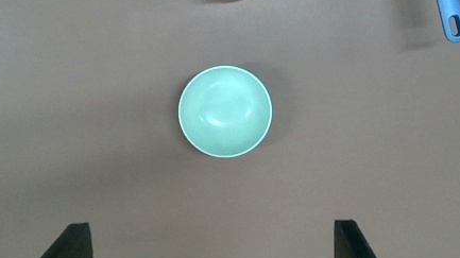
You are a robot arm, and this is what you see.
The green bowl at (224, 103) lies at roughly 63 cm from the camera.
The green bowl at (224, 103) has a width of 14 cm.
